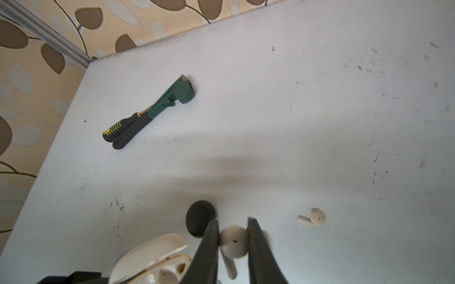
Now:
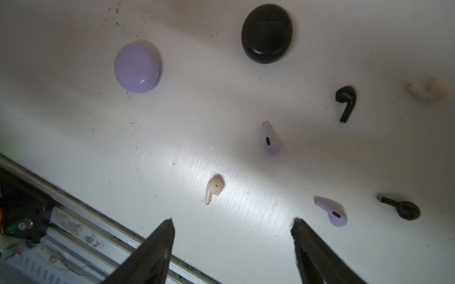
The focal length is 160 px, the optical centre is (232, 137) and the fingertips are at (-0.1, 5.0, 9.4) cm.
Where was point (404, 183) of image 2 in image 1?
out of view
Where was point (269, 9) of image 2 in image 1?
[196, 206]
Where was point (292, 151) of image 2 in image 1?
out of view
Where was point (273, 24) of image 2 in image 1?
[200, 215]
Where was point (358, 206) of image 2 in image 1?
out of view
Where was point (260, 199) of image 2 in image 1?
out of view
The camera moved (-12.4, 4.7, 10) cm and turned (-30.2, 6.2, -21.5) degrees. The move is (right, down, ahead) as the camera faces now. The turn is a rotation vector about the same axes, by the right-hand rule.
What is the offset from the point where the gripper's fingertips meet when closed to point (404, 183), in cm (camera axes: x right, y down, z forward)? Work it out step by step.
Same point in image 1: out of view, so can't triangulate
Estimated depth ≈ 15.7 cm
Right of the camera ≈ 16.9 cm
Down from the camera ≈ 4.3 cm
From the fingertips = (right, down, depth) - fingertips = (16.9, 4.3, 15.7) - (-0.1, 5.0, 9.4) = (17.0, -0.7, 6.3) cm
Between the fingers? no
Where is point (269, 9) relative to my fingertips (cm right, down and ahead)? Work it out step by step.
Same point in image 1: (196, 206)
Lens distortion: small
Corrected for the turn = (196, 206) rotated by (30.2, -6.2, 21.5) degrees = (173, 100)
Parallax in x = 173 - 269 = -96 px
Pixels from centre = 173 - 232 = -59 px
Depth = (focal length * move right - pixels from centre * move ahead) / parallax = (160 * (-12.4) - (-59) * 10) / (-96) = (-1984 - (-590)) / (-96) = -1394 / (-96) = 14.5 cm
Right of the camera ≈ 3.3 cm
Down from the camera ≈ -10.9 cm
From the fingertips = (right, down, depth) - fingertips = (3.3, -10.9, 14.5) - (-0.1, 5.0, 9.4) = (3.4, -15.9, 5.1) cm
Between the fingers? no
